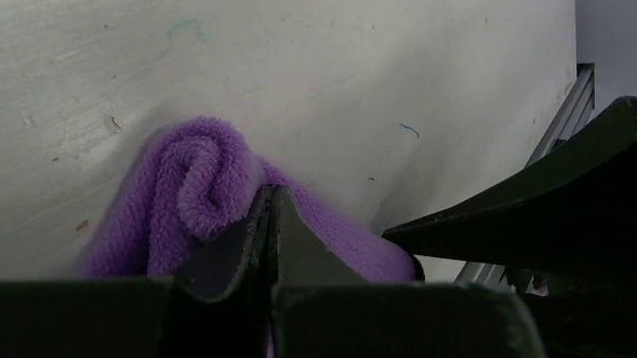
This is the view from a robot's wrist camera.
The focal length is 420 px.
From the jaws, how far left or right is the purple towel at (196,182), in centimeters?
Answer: 2 to the left
